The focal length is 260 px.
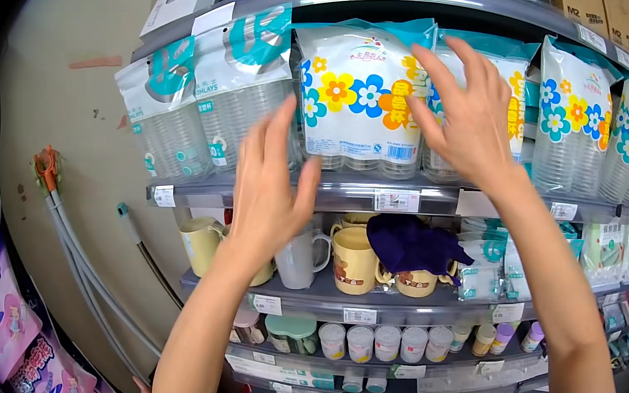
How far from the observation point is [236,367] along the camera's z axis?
0.641 m

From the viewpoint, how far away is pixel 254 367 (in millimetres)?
627

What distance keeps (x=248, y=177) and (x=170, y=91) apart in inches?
9.24

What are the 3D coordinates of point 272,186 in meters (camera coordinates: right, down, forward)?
(-0.036, -0.009, 0.220)

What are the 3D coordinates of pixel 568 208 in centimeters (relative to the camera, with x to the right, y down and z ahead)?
(37.8, 0.7, 25.5)

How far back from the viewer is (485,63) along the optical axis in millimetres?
185

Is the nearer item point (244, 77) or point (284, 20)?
point (284, 20)

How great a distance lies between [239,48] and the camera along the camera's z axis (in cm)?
29.7

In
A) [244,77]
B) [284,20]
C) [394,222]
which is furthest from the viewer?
[394,222]

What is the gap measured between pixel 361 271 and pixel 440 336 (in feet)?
0.817

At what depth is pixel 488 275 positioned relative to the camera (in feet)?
1.238

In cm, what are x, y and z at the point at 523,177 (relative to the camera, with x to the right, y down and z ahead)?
(19.1, -2.3, 18.6)

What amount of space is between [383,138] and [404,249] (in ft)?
0.597

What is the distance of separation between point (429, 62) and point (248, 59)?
218mm

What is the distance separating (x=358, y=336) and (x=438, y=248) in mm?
268

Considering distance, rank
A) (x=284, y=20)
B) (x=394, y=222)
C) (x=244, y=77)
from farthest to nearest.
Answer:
(x=394, y=222)
(x=244, y=77)
(x=284, y=20)

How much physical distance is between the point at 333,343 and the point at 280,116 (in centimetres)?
47.8

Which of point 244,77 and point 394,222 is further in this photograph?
point 394,222

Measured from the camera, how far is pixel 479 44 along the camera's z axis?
0.241 metres

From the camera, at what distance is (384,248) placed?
0.395m

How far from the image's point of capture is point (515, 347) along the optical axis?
42.7cm

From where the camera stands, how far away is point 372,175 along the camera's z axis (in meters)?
0.361
